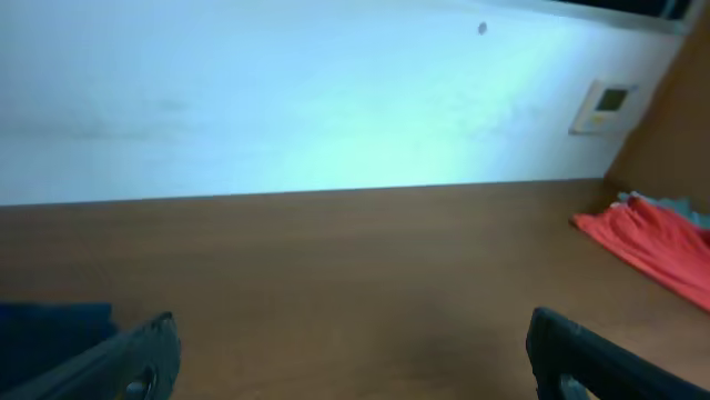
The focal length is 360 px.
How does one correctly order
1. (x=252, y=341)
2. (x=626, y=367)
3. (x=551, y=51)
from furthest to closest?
(x=551, y=51)
(x=252, y=341)
(x=626, y=367)

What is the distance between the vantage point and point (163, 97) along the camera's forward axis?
1.811 feet

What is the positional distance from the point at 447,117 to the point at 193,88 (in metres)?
0.473

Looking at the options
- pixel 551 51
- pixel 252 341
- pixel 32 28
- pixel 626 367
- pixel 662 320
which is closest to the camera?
pixel 626 367

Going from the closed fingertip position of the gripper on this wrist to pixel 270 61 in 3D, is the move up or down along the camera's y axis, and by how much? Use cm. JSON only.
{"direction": "up", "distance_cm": 25.5}

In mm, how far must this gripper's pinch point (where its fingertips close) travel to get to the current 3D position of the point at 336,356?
356

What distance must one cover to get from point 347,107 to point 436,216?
269 millimetres

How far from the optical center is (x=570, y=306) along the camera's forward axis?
545 mm

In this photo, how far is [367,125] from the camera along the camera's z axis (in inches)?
27.02

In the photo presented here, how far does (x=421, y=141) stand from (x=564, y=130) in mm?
384

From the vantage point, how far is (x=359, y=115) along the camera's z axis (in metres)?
0.670

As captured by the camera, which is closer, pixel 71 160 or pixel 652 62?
pixel 71 160

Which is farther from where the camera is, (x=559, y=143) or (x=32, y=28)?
(x=559, y=143)

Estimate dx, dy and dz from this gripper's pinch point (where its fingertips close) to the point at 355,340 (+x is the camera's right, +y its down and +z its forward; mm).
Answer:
(-1, 137, 345)

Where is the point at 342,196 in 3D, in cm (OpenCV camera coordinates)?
(-2.9, -0.9, 72.0)

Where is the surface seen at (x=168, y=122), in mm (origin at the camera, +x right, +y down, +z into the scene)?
(-302, -125, 574)

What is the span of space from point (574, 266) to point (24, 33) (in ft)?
2.932

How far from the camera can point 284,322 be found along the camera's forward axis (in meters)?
0.449

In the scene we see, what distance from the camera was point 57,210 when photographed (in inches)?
22.26

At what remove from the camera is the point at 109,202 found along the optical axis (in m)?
0.600

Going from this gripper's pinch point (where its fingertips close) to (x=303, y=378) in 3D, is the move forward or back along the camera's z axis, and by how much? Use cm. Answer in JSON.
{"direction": "forward", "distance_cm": 29.5}

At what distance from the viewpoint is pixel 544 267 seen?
0.618 metres

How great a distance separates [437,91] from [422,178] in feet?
0.625

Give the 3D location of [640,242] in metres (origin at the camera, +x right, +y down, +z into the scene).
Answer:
(0.561, 0.083, 0.704)

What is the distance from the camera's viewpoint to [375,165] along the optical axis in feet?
2.427

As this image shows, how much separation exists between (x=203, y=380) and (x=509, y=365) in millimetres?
355

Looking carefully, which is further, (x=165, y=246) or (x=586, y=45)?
(x=586, y=45)
